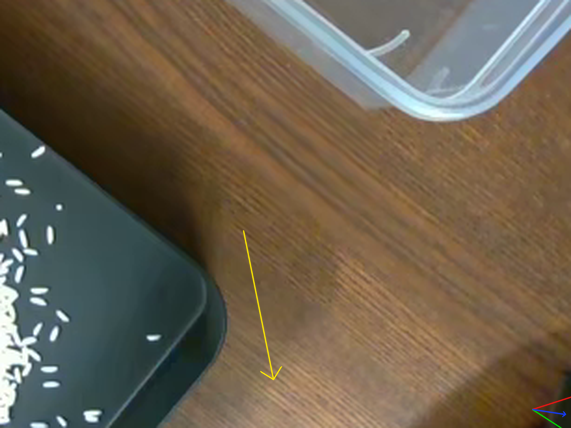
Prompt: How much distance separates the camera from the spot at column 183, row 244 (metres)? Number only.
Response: 0.25

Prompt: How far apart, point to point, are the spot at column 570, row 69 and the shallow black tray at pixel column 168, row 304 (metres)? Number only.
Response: 0.19

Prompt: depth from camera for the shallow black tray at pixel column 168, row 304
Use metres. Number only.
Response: 0.24

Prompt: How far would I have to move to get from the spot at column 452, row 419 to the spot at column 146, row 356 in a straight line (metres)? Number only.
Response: 0.13

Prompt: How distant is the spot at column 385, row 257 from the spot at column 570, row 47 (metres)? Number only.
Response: 0.12

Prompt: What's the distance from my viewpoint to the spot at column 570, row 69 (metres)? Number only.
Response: 0.25

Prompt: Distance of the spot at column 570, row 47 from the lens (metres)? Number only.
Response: 0.25

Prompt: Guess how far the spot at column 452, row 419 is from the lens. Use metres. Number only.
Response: 0.26

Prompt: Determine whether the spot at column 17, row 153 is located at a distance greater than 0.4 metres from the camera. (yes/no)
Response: no

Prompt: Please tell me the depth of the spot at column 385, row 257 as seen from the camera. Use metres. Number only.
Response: 0.25

